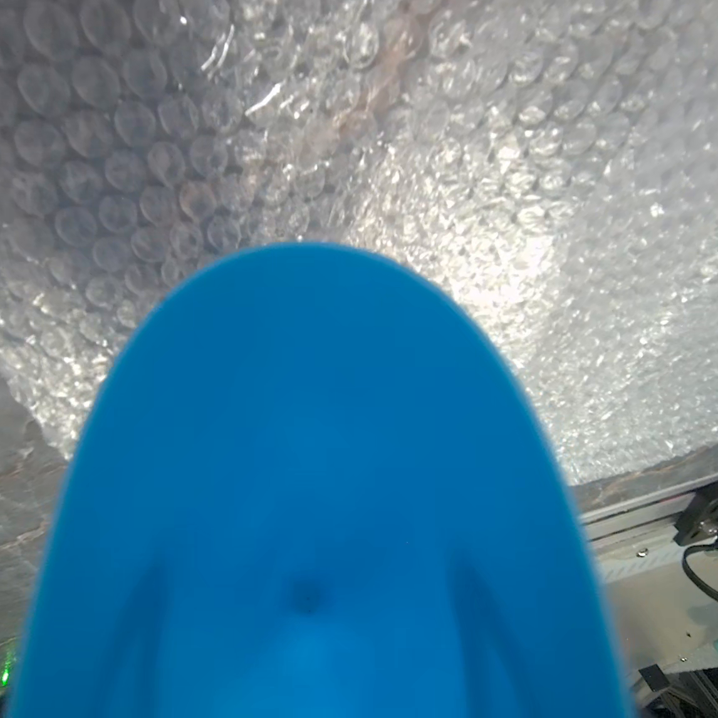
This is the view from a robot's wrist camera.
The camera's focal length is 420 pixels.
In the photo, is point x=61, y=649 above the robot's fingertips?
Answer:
No.
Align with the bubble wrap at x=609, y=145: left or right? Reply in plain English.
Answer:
Relative to the end effector, the bubble wrap at x=609, y=145 falls on the right.
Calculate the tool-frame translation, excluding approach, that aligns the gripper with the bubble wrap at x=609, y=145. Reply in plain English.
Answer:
The sideways and vertical offset from the gripper's axis to the bubble wrap at x=609, y=145 is 3.8in right and 3.1in up.
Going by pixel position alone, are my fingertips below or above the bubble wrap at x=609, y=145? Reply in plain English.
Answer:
In the picture, the fingertips are below the bubble wrap at x=609, y=145.
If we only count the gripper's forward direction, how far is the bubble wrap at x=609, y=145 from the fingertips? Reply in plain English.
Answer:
Along where the gripper points, the separation between its tips and the bubble wrap at x=609, y=145 is 3.2in.
